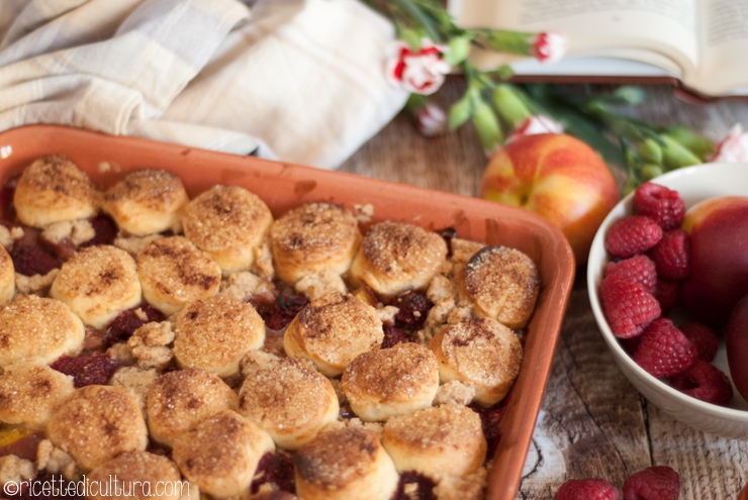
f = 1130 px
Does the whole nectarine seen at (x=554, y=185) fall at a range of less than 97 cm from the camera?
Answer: yes
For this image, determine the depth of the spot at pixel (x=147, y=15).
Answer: The spot at pixel (x=147, y=15) lies at roughly 59.8 cm from the camera.
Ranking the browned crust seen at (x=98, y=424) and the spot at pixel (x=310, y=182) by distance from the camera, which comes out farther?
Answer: Comparing the browned crust seen at (x=98, y=424) with the spot at pixel (x=310, y=182), the object at greater depth is the spot at pixel (x=310, y=182).
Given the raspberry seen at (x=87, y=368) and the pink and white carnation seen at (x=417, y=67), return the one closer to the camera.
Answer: Of the two, the raspberry seen at (x=87, y=368) and the pink and white carnation seen at (x=417, y=67), the one nearest the camera is the raspberry.
